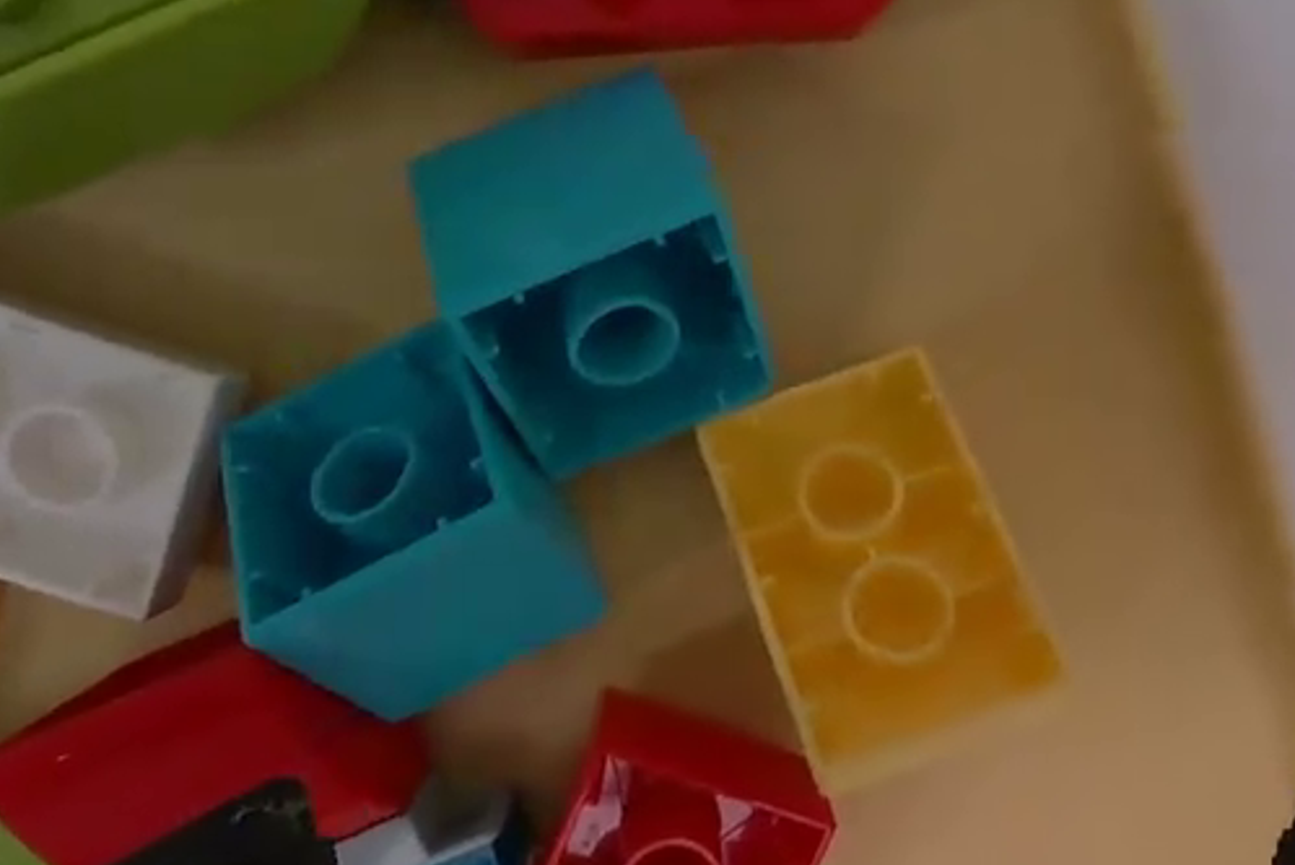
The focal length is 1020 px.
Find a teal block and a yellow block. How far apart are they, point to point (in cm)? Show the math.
Teal block: at (569, 203), depth ≈ 11.1 cm
Yellow block: at (883, 580), depth ≈ 12.5 cm
Offset in the image plane ≈ 5.6 cm
Depth offset = 12.5 - 11.1 = 1.4 cm
Distance = √(offset in the image plane² + depth offset²) = √(5.6² + 1.4²) = 5.8 cm
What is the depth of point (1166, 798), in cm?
15.7
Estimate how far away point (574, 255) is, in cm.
10.6
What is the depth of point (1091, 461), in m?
0.148
